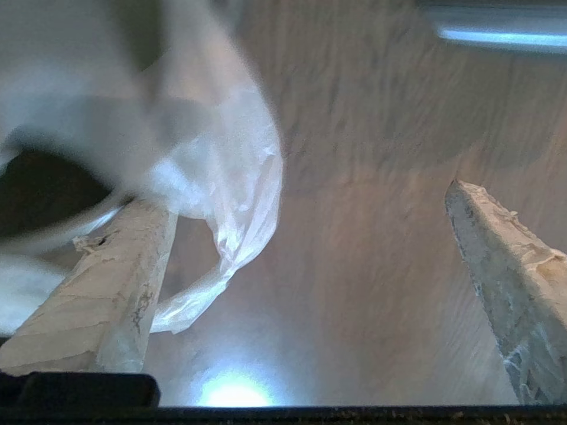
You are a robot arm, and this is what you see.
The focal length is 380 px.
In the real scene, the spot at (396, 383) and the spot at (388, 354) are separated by 92 mm, point to point.
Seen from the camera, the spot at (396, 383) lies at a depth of 738 mm.
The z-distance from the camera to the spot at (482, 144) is 502 mm.
